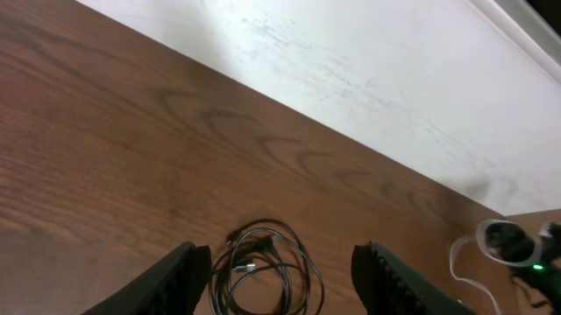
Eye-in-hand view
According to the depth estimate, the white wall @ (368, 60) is 47 centimeters from the camera.
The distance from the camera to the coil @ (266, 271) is 48 centimeters.
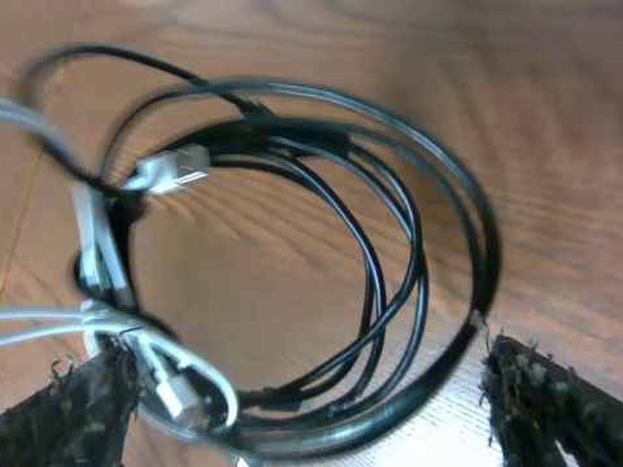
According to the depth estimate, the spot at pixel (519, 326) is 26 centimeters from the camera.
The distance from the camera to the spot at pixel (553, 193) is 26 centimeters.
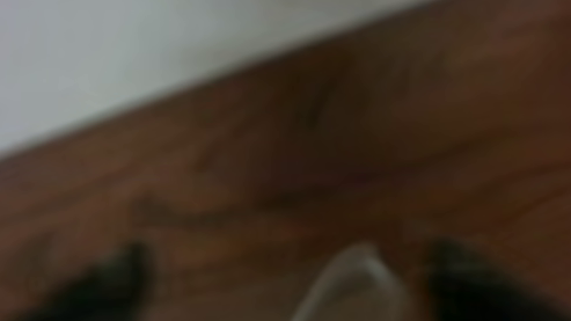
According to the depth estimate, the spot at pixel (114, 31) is 19 centimeters from the camera.
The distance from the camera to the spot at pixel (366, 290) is 20 centimeters.
